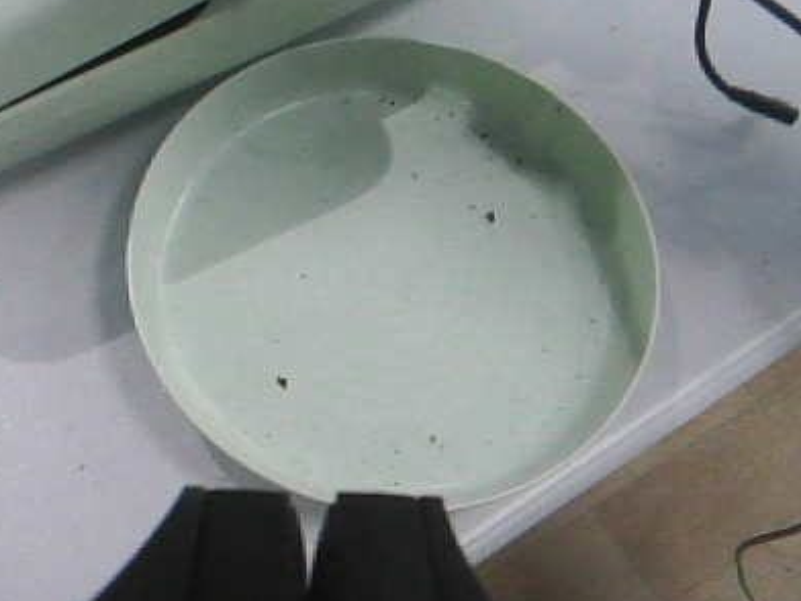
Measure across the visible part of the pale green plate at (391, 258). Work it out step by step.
Actual span ≈ 18.7 cm
Edges: (128, 258), (657, 284)
Span in the image = √((657 − 128)² + (284 − 258)²) = 530 px
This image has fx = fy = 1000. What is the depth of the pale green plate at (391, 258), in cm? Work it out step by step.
Distance = focal length × actual span / span in the image = 1000 × 18.7 / 530 = 35.3 cm
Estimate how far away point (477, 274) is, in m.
0.373
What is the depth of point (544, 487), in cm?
34.5
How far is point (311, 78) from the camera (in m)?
0.389
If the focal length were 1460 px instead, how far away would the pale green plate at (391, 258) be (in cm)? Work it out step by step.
Distance = focal length × actual span / span in the image = 1460 × 18.7 / 530 = 51.5 cm
